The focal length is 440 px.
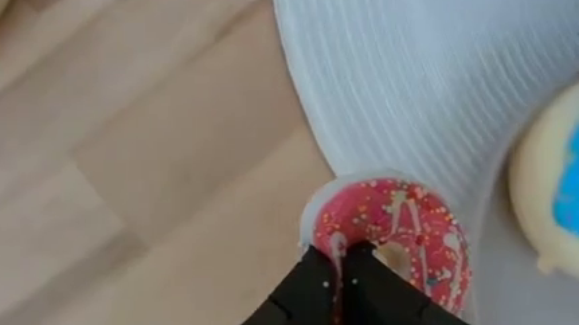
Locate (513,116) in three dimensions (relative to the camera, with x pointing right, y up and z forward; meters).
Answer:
(0.097, 0.020, 0.190)

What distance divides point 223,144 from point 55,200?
66mm

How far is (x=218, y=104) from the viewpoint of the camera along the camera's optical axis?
17.1 centimetres

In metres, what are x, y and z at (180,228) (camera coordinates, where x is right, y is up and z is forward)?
(-0.042, -0.026, 0.166)

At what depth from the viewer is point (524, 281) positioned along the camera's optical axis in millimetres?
186

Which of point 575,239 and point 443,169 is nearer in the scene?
point 575,239

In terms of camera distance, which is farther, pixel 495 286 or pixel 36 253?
pixel 495 286

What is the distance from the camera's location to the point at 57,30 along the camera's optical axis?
16.2 centimetres

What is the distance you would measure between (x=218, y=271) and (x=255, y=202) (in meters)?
0.03

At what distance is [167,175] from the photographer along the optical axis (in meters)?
0.17

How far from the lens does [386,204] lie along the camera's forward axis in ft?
0.34

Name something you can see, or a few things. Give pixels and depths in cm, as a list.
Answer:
- mini pink-red sprinkled donut (396, 230): 10.3 cm

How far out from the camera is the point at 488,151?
0.18 m

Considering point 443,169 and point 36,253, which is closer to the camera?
point 36,253

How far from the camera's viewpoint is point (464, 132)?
0.19 metres

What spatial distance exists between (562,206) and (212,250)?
0.13m

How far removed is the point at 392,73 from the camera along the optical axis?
0.18 metres
